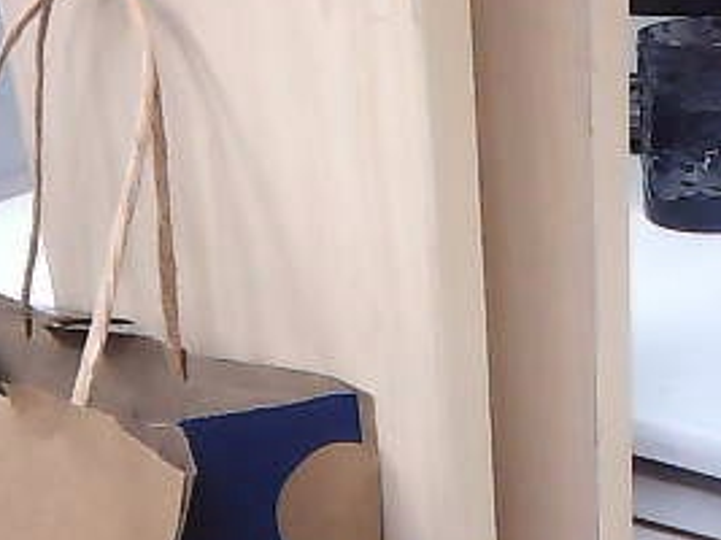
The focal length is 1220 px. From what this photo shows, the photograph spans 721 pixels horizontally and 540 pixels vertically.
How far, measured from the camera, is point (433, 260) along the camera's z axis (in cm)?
28.7

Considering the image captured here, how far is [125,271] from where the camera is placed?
1.280 feet

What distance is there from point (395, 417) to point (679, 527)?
192mm

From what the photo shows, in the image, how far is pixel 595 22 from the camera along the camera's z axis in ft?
1.03

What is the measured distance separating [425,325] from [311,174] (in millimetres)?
49

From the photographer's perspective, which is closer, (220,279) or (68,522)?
(68,522)

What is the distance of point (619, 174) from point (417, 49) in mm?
84

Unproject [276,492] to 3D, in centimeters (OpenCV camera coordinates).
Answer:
(-2.0, 5.3, 29.5)

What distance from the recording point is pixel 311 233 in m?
0.32

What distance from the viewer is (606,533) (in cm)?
35.7

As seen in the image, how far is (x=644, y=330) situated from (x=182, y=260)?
22.7cm

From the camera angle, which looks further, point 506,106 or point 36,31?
point 36,31

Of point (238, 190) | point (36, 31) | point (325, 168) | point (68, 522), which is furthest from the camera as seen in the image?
point (36, 31)

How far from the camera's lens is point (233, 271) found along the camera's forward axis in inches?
13.64

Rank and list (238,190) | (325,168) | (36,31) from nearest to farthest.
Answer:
(325,168) → (238,190) → (36,31)

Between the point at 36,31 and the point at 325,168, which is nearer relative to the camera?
the point at 325,168

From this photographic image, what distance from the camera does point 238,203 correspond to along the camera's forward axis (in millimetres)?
336

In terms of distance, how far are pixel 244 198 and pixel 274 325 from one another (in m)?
0.04

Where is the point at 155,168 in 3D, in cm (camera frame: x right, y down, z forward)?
(-5.7, -2.8, 35.8)

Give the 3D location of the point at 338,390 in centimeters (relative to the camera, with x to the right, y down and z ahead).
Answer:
(-0.6, 3.1, 32.1)

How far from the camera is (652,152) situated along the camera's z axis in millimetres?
630

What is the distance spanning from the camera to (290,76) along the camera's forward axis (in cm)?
30.7

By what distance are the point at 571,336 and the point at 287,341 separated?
0.257 ft
